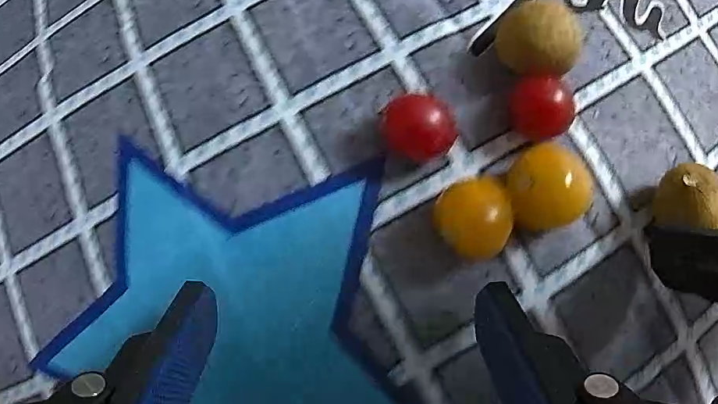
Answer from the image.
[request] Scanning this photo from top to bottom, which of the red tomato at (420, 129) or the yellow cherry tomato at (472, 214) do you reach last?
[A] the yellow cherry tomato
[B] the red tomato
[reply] A
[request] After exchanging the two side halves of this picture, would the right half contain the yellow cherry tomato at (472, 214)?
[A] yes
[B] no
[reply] B
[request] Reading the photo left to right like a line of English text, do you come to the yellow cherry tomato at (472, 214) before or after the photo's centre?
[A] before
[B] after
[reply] B
